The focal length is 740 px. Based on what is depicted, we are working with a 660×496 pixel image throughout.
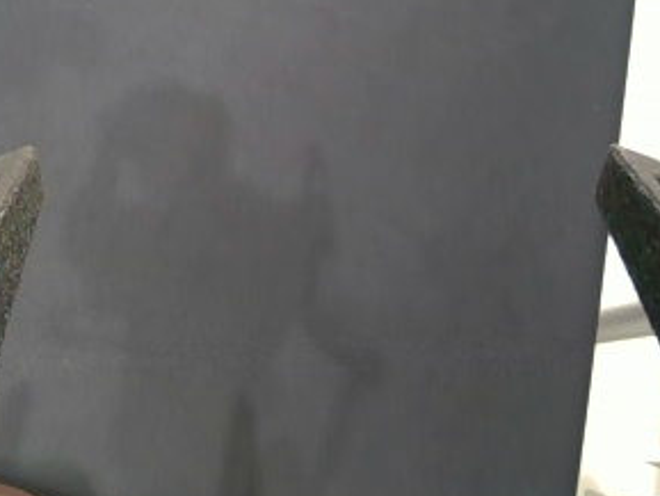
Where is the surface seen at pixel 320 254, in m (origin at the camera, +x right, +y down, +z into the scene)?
(-0.006, 0.003, 0.381)

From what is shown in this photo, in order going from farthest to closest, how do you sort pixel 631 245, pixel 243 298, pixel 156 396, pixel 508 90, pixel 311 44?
pixel 508 90 → pixel 311 44 → pixel 243 298 → pixel 156 396 → pixel 631 245

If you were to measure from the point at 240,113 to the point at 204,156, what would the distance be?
0.032 metres

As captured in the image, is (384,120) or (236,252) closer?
(236,252)

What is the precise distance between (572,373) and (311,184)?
0.583 feet

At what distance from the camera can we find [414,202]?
40.7 centimetres

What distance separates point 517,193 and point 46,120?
260 mm

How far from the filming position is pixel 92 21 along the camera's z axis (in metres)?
0.357

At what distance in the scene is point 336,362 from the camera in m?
0.373

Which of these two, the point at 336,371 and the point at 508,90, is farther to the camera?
the point at 508,90

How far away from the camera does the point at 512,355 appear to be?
413 millimetres

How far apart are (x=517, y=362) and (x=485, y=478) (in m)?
0.063

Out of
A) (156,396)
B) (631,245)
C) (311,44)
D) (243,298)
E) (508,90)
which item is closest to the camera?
(631,245)

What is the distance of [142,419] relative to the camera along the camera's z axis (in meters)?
0.331

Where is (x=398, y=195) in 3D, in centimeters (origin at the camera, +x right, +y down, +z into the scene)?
(3.6, -2.9, 40.4)

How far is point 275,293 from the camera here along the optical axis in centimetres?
36.7

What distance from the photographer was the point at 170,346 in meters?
0.342

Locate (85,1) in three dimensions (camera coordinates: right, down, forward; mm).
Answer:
(-124, -125, 358)

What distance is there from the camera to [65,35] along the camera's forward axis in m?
0.350

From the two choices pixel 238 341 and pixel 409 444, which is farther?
pixel 409 444

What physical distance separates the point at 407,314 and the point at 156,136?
6.20 inches

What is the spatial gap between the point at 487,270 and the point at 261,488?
16.8cm

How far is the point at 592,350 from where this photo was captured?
43.3 cm
